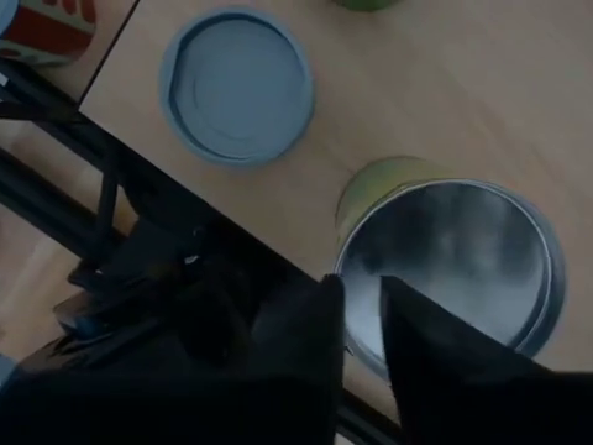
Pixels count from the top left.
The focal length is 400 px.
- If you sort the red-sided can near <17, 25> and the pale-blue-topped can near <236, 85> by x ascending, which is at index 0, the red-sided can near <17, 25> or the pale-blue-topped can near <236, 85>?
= the red-sided can
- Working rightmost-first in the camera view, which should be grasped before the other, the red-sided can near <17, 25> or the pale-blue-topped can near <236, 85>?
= the pale-blue-topped can
